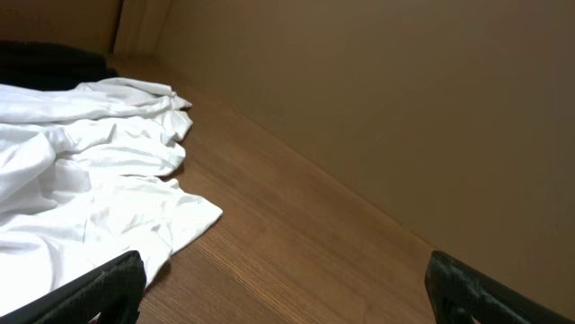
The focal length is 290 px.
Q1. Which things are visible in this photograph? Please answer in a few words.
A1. White cloth, dark item, wooden surface, wall, gripper fingers

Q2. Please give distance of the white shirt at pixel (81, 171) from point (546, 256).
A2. 0.754 metres

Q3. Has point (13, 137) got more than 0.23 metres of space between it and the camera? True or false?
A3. True

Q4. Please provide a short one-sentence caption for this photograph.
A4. A crumpled white garment or cloth lies on a wooden surface beside a plain wall.

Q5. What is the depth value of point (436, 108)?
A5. 0.527 metres

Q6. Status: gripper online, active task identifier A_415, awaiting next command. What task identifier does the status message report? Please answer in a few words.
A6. A_415

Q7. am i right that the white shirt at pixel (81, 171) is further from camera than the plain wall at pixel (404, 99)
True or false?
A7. False

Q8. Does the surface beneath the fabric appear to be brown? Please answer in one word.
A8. Yes

